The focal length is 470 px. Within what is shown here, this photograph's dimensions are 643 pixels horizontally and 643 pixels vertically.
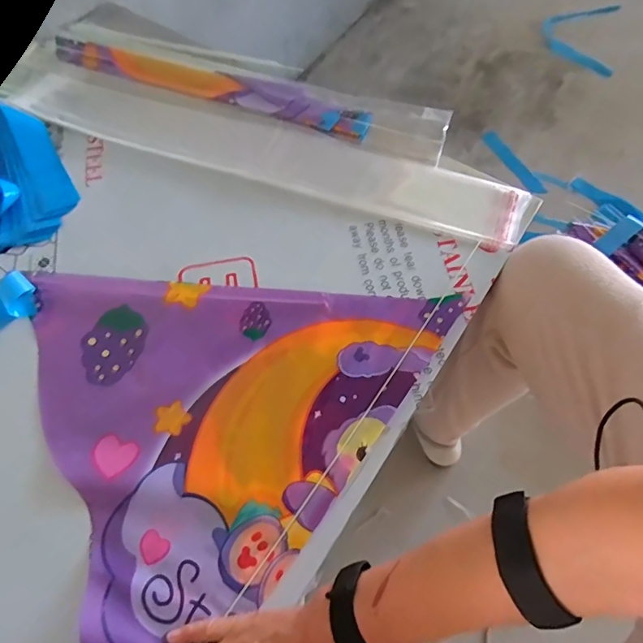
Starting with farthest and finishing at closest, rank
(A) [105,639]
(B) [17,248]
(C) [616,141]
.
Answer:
(C) [616,141] → (B) [17,248] → (A) [105,639]

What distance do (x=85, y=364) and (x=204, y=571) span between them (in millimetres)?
250

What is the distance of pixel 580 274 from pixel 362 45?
1.044 metres

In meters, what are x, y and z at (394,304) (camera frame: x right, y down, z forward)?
(0.084, -0.019, 0.535)

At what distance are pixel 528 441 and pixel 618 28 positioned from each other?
3.800 feet

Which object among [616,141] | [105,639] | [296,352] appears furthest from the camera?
[616,141]

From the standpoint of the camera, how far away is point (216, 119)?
2.159 feet

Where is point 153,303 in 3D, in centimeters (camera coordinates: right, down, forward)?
(-19.3, -2.1, 53.9)

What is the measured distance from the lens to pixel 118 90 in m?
0.691

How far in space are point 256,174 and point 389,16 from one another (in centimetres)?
111.0

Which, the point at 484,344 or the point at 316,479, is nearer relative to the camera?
the point at 316,479

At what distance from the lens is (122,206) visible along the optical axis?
0.615 m

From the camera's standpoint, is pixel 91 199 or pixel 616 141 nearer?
pixel 91 199

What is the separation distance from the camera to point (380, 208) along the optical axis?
59.6 centimetres

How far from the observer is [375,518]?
822mm

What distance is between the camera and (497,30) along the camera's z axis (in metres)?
1.273

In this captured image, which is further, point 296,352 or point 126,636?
point 296,352

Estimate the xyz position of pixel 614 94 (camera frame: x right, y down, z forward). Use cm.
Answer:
(80.1, -62.0, 128.2)

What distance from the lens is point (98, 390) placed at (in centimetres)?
50.0

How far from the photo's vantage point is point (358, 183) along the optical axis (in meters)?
0.612

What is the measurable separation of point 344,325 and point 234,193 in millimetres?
238

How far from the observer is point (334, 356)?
50.9 centimetres

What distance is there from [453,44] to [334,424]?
133.1cm
